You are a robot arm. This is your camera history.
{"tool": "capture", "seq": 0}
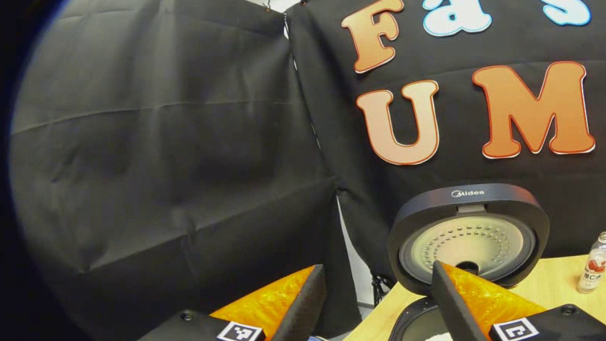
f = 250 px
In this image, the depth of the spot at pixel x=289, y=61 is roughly 1.121 metres.
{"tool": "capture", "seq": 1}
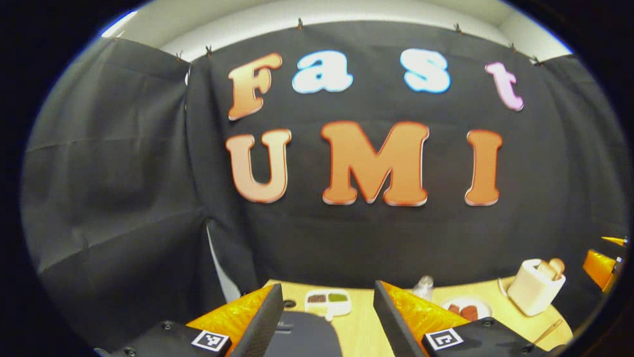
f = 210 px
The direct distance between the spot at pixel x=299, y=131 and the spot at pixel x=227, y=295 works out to 1.258 metres.
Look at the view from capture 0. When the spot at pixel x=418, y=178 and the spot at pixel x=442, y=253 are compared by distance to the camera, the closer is the spot at pixel x=442, y=253.
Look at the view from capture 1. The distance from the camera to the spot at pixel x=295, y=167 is 0.785 metres.
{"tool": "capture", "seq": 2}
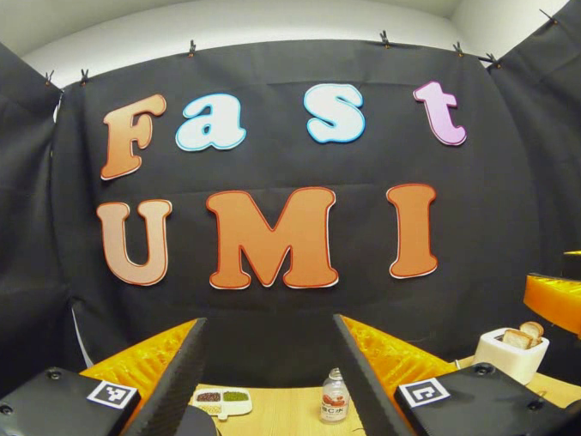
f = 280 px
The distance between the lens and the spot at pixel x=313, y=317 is 0.704 metres.
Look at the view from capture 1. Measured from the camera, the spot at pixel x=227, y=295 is 1.079 metres away.
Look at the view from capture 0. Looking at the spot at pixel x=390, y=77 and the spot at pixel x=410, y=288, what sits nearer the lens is the spot at pixel x=410, y=288.
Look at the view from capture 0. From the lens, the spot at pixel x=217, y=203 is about 0.696 metres away.
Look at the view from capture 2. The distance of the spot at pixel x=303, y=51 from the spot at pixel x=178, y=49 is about 0.634 metres.
